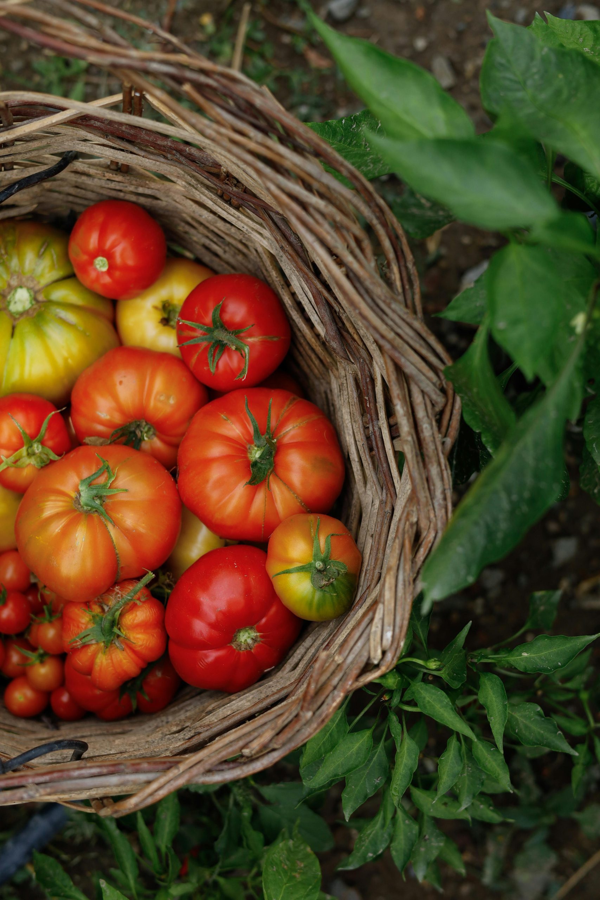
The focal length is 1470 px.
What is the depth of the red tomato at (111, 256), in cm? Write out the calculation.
Edge pixels: (116, 199), (116, 299)
Physical size ≈ 5.3 cm
Apparent size = 299 − 199 = 100 px
Depth = focal length × physical size ÷ apparent size = 1470 × 5.3 ÷ 100 = 77.9 cm
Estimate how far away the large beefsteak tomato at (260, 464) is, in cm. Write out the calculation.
Edge pixels: (177, 464), (344, 465)
Physical size ≈ 8.6 cm
Apparent size = √((344 − 177)² + (465 − 464)²) = 167 px
Depth = focal length × physical size ÷ apparent size = 1470 × 8.6 ÷ 167 = 75.7 cm
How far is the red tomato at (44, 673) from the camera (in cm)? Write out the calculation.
Edge pixels: (25, 673), (63, 673)
Physical size ≈ 2.1 cm
Apparent size = 63 − 25 = 38 px
Depth = focal length × physical size ÷ apparent size = 1470 × 2.1 ÷ 38 = 81.2 cm
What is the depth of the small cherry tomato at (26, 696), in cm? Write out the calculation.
Edge pixels: (7, 686), (41, 711)
Physical size ≈ 2.4 cm
Apparent size = √((41 − 7)² + (711 − 686)²) = 42 px
Depth = focal length × physical size ÷ apparent size = 1470 × 2.4 ÷ 42 = 84.0 cm
